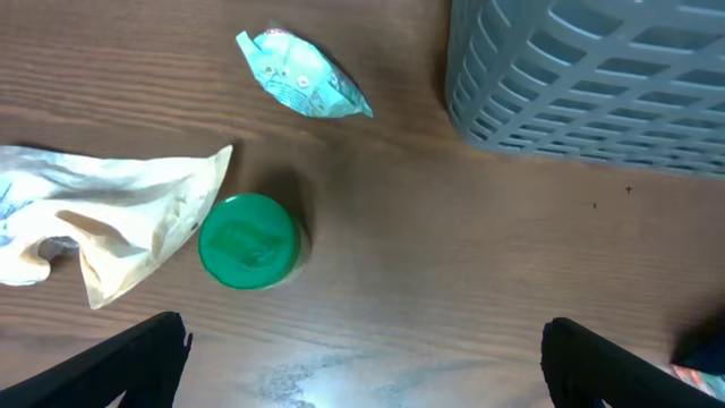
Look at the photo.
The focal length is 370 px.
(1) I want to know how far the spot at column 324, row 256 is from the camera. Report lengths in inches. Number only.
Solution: 13.0
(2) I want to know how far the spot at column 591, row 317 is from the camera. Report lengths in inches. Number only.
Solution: 12.8
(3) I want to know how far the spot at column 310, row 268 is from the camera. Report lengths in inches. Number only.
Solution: 12.9
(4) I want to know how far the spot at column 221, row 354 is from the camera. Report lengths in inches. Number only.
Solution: 12.3
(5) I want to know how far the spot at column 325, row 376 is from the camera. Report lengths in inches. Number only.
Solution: 12.3
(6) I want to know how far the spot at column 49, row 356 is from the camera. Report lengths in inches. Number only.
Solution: 12.1
